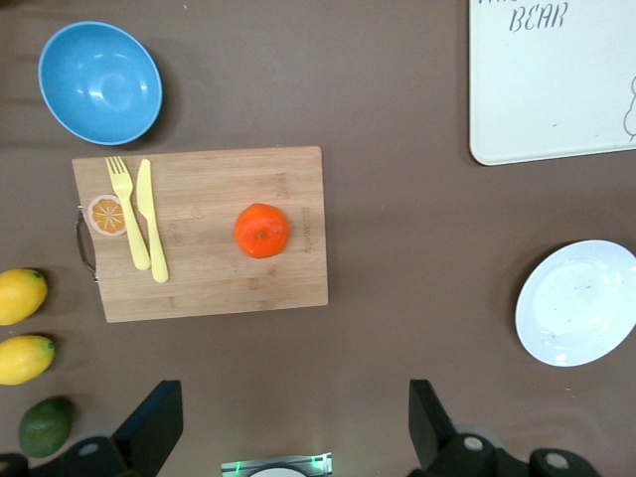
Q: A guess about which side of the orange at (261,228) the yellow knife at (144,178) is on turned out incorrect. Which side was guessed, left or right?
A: right
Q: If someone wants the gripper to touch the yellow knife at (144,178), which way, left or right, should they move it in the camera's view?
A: left
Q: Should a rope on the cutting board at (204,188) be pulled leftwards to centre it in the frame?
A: no
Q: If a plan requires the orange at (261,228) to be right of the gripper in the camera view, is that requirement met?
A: no
